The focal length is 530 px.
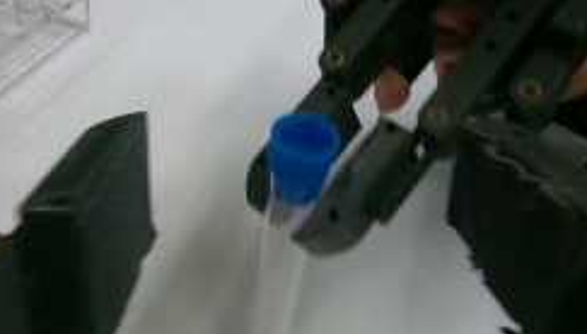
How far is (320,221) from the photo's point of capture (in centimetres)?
13.8

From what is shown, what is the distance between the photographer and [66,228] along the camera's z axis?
0.239ft

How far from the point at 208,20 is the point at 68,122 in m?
0.156

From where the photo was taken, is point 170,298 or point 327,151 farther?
point 170,298

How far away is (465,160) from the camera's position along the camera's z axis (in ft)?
0.309

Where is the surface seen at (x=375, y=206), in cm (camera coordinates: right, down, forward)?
(2.2, 1.1, 14.4)

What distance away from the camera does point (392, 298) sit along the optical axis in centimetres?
26.1

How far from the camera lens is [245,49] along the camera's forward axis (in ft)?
1.290

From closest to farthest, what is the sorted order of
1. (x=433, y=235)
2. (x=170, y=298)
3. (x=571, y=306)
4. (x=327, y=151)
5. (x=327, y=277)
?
1. (x=571, y=306)
2. (x=327, y=151)
3. (x=170, y=298)
4. (x=327, y=277)
5. (x=433, y=235)

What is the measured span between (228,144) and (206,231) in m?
0.067

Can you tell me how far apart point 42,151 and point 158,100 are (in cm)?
8.0

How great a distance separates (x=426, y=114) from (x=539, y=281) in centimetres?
7.6

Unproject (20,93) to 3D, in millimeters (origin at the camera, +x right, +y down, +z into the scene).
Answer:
(-175, -47, 321)

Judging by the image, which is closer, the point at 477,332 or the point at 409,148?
the point at 409,148

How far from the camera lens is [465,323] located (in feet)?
0.845

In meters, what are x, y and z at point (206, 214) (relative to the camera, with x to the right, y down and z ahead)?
(-0.047, 0.025, 0.278)

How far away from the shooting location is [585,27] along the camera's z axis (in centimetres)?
13.7

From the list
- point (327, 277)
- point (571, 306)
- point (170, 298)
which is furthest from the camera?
point (327, 277)

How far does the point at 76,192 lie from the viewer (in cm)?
7.6

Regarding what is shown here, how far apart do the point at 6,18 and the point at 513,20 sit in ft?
1.037

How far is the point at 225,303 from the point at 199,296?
13 mm

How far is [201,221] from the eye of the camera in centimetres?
27.4

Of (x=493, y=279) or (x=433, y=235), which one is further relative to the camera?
(x=433, y=235)
